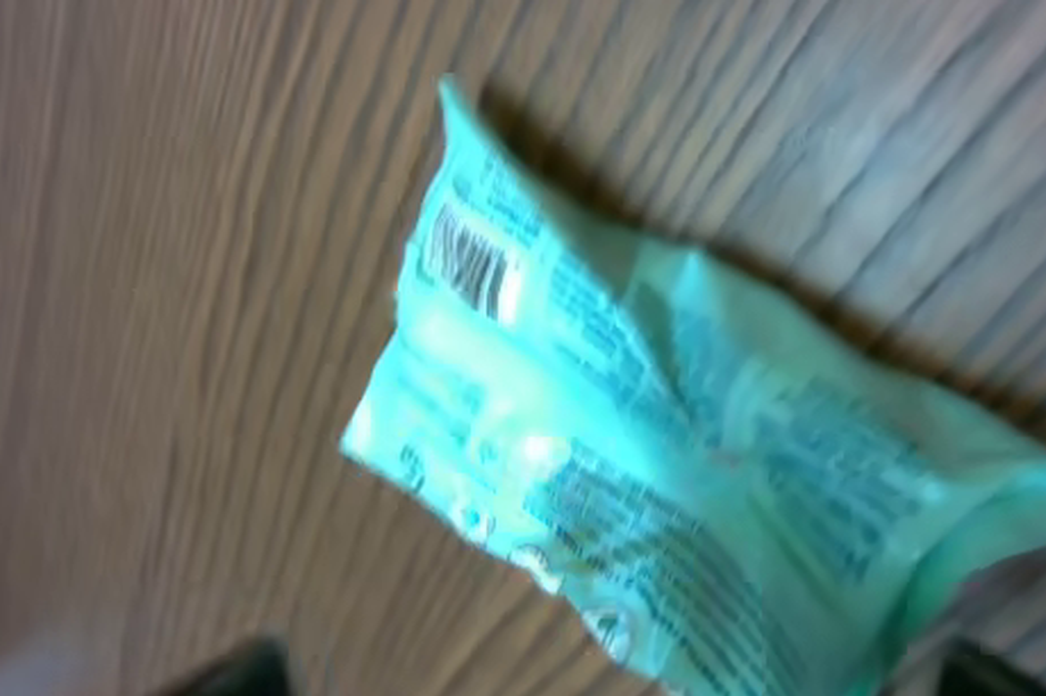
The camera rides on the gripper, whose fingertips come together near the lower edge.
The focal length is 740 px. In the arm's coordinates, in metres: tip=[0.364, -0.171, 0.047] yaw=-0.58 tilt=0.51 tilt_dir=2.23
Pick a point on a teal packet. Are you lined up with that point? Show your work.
Teal packet: pixel (740, 487)
Going straight down, the gripper lands at: (658, 621)
Gap right in the picture: about 0.006 m
Gap up in the picture: about 0.016 m
Picture right, in the arm's axes = (cos(yaw), sin(yaw)) = (cos(-0.58), sin(-0.58)) = (0.836, -0.548)
Picture up, in the arm's axes = (-sin(yaw), cos(yaw)) = (0.548, 0.836)
Move = gap right * picture right + gap up * picture up = 0.006 * (0.836, -0.548) + 0.016 * (0.548, 0.836) = (0.014, 0.010) m
Target = tip + move = (0.364, -0.171) + (0.014, 0.010) = (0.378, -0.161) m
Distance to move = sqrt(0.014^2 + 0.010^2) = 0.017 m
Lined up (within 0.02 m)? 0.017 < 0.02, so yes
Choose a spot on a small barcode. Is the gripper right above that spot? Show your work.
Small barcode: pixel (467, 258)
Going straight down, the gripper lands at: (658, 621)
Gap right in the picture: about -0.043 m
Gap up in the picture: about 0.049 m
Picture right, in the arm's axes = (cos(yaw), sin(yaw)) = (cos(-0.58), sin(-0.58)) = (0.836, -0.548)
Picture up, in the arm's axes = (-sin(yaw), cos(yaw)) = (0.548, 0.836)
Move = gap right * picture right + gap up * picture up = -0.043 * (0.836, -0.548) + 0.049 * (0.548, 0.836) = (-0.009, 0.065) m
Target = tip + move = (0.364, -0.171) + (-0.009, 0.065) = (0.355, -0.106) m
Distance to move = sqrt((-0.009)^2 + 0.065^2) = 0.066 m
Lined up (within 0.02 m)? 0.066 >= 0.02, so no
